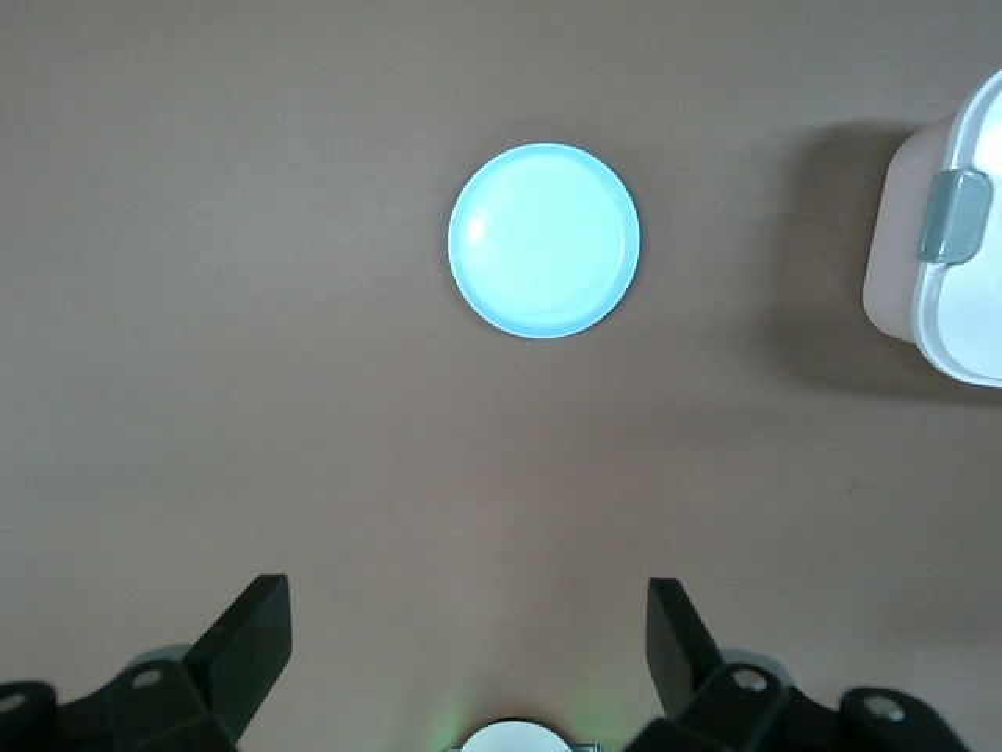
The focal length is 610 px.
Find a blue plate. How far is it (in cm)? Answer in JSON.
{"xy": [544, 227], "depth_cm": 59.9}
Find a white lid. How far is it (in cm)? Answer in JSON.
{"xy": [958, 289], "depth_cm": 44.3}
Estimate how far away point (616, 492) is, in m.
0.654
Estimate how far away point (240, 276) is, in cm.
63.3
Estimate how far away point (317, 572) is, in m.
0.695
